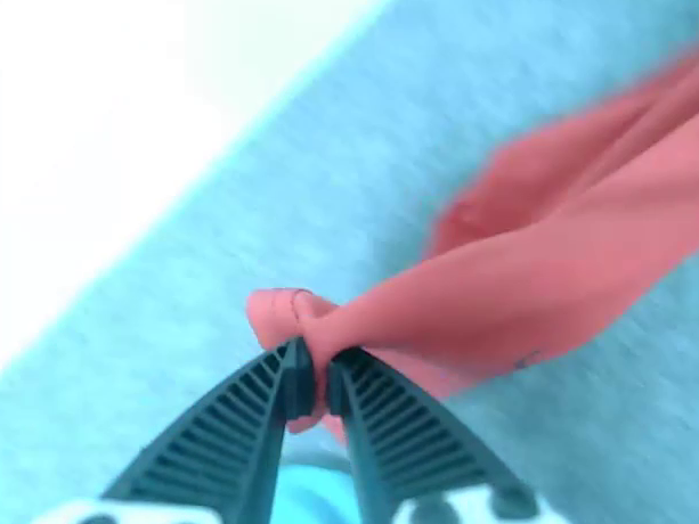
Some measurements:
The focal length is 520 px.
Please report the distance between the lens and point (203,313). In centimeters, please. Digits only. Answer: 38.4
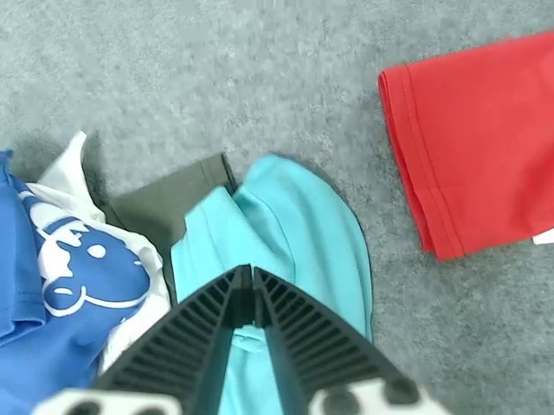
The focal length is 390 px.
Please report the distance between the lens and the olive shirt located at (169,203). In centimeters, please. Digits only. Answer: 29.5
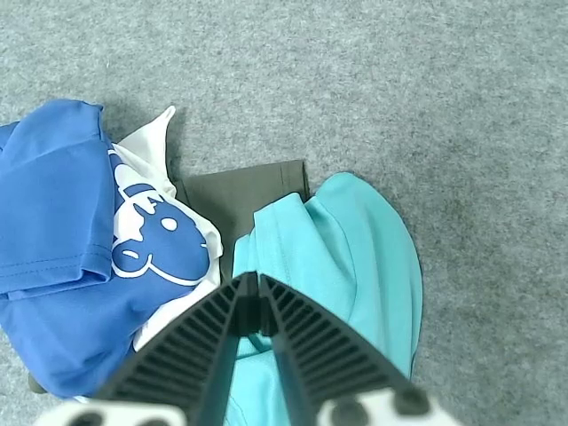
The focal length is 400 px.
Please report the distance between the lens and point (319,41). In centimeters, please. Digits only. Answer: 32.2
